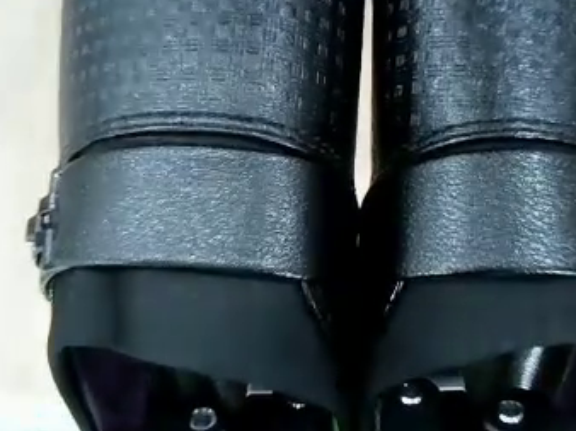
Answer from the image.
- Compute the depth of point (x=246, y=213) in camera coordinates.
- About 0.109 m from the camera.
- How far from the camera would you say point (x=452, y=339) is?
- 0.104 m or so.
- Depth comparison between point (x=50, y=268) and point (x=541, y=324): which is farther?
- Point (x=50, y=268) is the more distant one.
- how far point (x=50, y=268) from point (x=445, y=307)
- About 0.078 m apart.
- What distance separates point (x=445, y=307) from the camera?
- The camera is 0.106 m from point (x=445, y=307).
- Tell me how far into the scene point (x=343, y=401) sits, measured from the camera.
- That's 0.113 m.
- distance camera point (x=155, y=74)
- The depth is 0.115 m.
